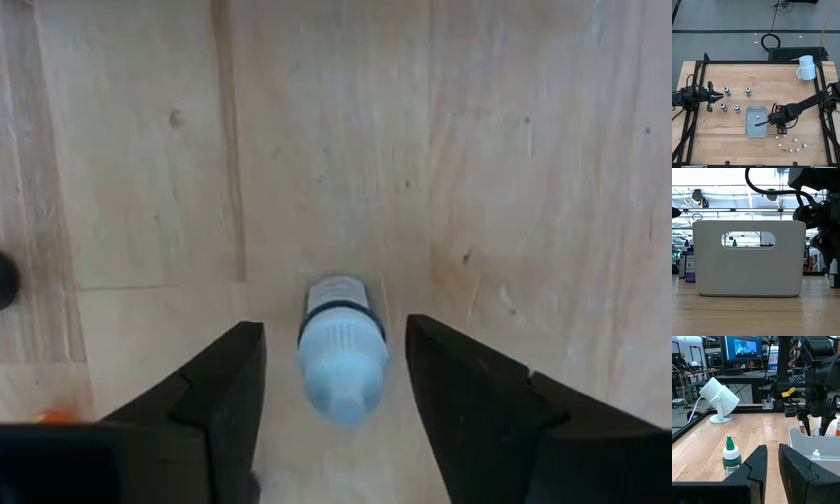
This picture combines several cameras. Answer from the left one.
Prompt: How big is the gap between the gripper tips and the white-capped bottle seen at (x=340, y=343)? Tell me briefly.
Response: Around 2.3 centimeters to the white-capped bottle seen at (x=340, y=343).

